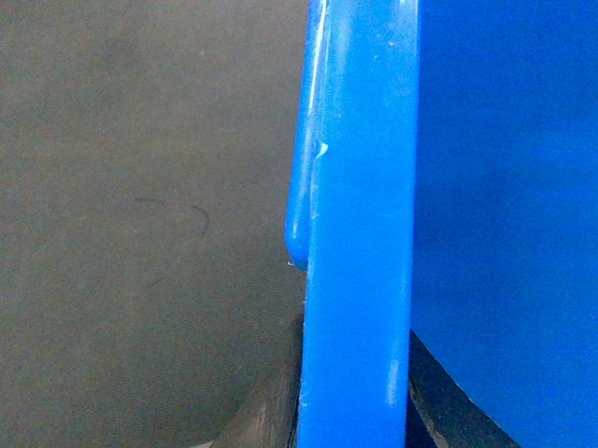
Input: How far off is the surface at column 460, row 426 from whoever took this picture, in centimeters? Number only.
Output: 6.5
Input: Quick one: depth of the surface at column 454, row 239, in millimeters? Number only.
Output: 223
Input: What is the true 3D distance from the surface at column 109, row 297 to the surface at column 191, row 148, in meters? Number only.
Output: 0.201
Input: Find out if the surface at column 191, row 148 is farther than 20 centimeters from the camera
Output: yes
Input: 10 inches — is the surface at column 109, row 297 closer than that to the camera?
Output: no
